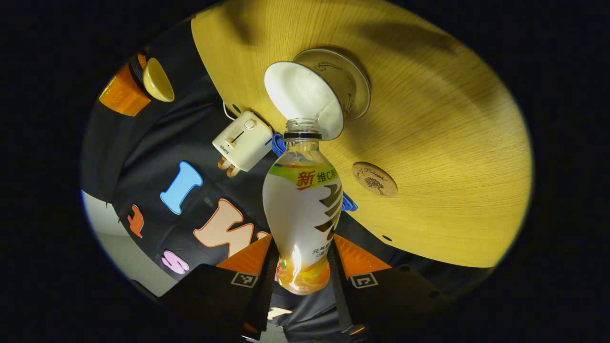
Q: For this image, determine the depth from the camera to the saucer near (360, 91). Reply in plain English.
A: About 10.3 centimeters.
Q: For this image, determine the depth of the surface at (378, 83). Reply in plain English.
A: About 9.8 centimeters.
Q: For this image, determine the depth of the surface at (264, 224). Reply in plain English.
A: About 62.7 centimeters.
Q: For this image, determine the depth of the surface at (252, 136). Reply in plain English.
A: About 38.1 centimeters.
